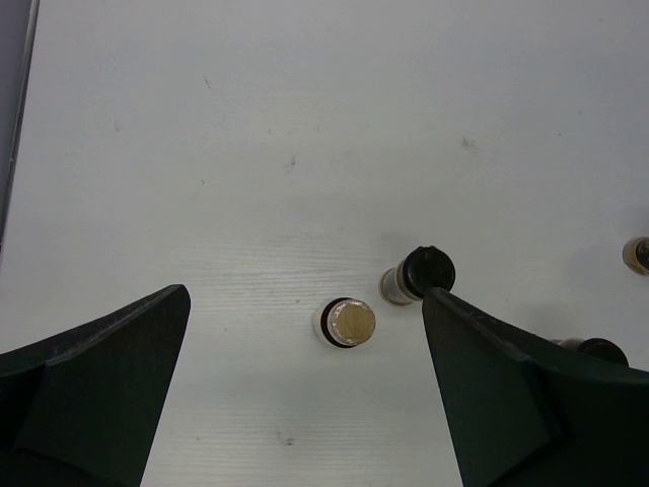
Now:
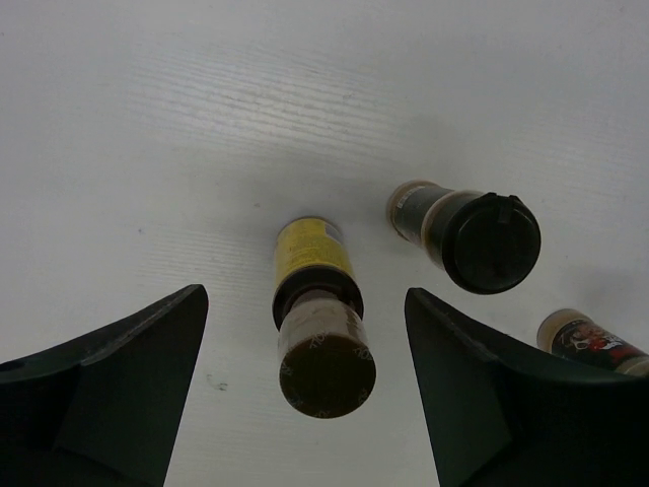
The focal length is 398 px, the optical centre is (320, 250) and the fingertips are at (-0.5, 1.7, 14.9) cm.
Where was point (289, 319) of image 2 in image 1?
[330, 314]
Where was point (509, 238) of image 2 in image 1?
[435, 265]
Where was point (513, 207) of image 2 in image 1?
[433, 250]
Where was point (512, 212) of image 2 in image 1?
[433, 251]
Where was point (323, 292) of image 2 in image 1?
[348, 300]
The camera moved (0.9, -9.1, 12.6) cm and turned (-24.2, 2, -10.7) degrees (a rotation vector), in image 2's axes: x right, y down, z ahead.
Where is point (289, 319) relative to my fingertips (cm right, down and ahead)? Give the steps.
Match in image 1: (330, 314)
Lens distortion: small
Corrected for the turn = (330, 314) rotated by (24.2, -2, 10.7) degrees = (320, 143)
Disparity in y = 143 − 319 = -176 px
Pixels from centre = 143 − 250 = -107 px
Depth = (focal length × move down − pixels from centre × move ahead) / disparity = (398 × (-9.1) − (-107) × 12.6) / (-176) = (-3621.8 − (-1348.2)) / (-176) = -2273.6 / (-176) = 12.9 cm
Right of the camera = (x − centre x) × depth / focal length = (289 − 320) × 12.9 / 398 = -1.0 cm
Down from the camera = (y − centre y) × depth / focal length = (319 − 250) × 12.9 / 398 = 2.2 cm
From the fingertips = (right, down, depth) − fingertips = (-1.0, 2.2, 12.9) − (-0.5, 1.7, 14.9) = (-0.5, 0.5, -2.0) cm
Between the fingers? maybe
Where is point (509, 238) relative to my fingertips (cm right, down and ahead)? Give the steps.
Match in image 1: (435, 265)
Lens distortion: small
Corrected for the turn = (435, 265) rotated by (24.2, -2, 10.7) degrees = (438, 113)
Disparity in y = 113 − 238 = -125 px
Pixels from centre = 113 − 250 = -137 px
Depth = (focal length × move down − pixels from centre × move ahead) / disparity = (398 × (-9.1) − (-137) × 12.6) / (-125) = (-3621.8 − (-1726.2)) / (-125) = -1895.6 / (-125) = 15.2 cm
Right of the camera = (x − centre x) × depth / focal length = (509 − 320) × 15.2 / 398 = 7.2 cm
Down from the camera = (y − centre y) × depth / focal length = (238 − 250) × 15.2 / 398 = -0.5 cm
From the fingertips = (right, down, depth) − fingertips = (7.2, -0.5, 15.2) − (-0.5, 1.7, 14.9) = (7.7, -2.2, 0.3) cm
Between the fingers? no
